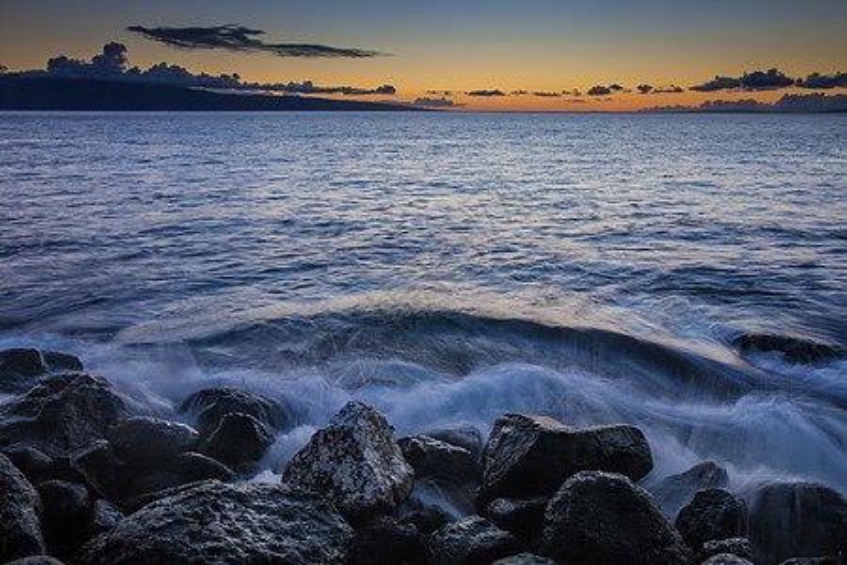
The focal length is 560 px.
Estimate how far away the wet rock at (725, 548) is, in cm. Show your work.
Edge pixels: (698, 553), (753, 553)
Physical size ≈ 38.4 cm
Apparent size = 753 - 698 = 55 px
Depth = focal length × physical size / apparent size = 560 × 38.4 / 55 = 391.0 cm
